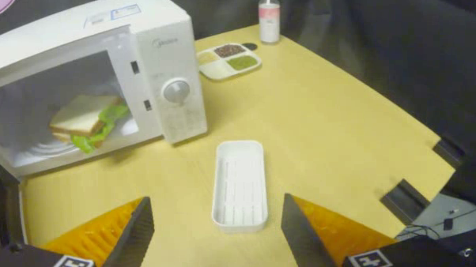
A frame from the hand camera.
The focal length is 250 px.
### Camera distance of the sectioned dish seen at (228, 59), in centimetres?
65.6

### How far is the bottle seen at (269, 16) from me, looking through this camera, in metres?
0.657

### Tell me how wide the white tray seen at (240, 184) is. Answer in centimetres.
7.8

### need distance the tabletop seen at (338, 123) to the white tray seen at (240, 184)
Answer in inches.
9.4

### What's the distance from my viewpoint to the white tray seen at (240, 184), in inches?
14.4

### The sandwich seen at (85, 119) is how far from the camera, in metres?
0.399

